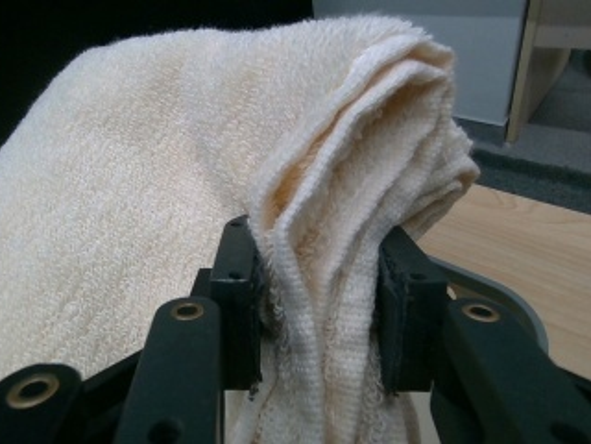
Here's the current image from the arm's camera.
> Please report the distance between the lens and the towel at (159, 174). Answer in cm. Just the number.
11.4
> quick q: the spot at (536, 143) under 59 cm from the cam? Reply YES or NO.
NO
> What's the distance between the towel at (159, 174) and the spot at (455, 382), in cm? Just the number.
9.0
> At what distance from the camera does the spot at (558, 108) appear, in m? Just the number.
1.423
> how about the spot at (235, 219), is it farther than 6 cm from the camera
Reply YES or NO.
YES
